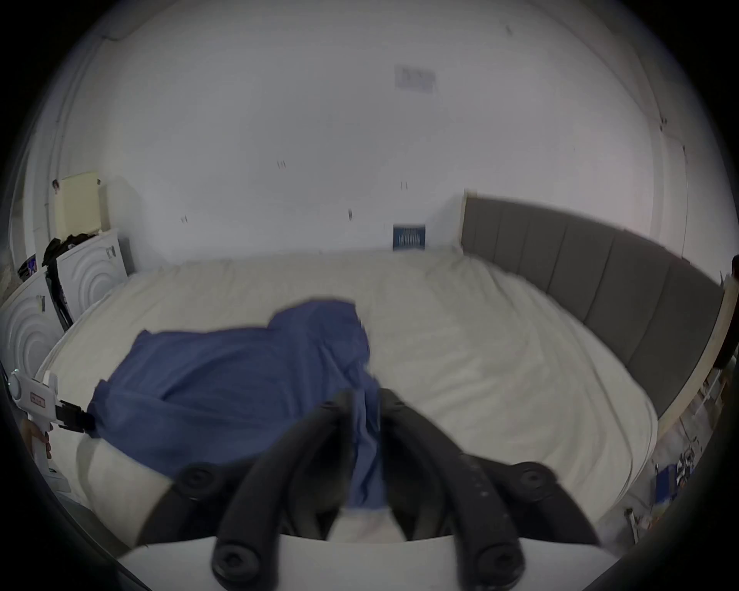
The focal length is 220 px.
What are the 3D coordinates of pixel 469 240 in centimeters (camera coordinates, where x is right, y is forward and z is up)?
(47.7, 95.2, 26.5)

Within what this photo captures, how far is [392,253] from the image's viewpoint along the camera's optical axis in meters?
0.947

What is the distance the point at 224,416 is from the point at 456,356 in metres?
0.405

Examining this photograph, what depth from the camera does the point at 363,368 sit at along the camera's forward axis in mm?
350

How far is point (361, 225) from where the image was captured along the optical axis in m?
1.063

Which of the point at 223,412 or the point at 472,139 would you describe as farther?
the point at 472,139

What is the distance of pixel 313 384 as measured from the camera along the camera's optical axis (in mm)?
321

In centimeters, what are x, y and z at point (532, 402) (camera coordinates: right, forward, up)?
(26.5, 26.3, -17.2)

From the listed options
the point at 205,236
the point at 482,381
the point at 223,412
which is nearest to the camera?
the point at 223,412

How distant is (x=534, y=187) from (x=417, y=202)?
851 mm

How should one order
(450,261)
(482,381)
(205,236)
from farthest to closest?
(205,236) → (450,261) → (482,381)

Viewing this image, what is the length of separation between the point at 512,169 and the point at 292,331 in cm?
142.2

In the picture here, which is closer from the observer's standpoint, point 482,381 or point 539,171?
point 482,381

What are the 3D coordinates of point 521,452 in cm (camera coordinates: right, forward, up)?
(20.7, 19.9, -21.3)

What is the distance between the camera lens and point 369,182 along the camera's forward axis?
0.973m

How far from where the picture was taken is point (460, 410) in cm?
27.7

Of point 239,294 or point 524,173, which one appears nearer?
point 239,294

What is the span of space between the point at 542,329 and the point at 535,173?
1238 mm

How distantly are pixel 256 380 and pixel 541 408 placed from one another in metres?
0.475

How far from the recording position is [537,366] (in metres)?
0.324

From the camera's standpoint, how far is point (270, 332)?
431mm

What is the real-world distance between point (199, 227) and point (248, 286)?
0.702 metres

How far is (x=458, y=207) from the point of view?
3.498 feet
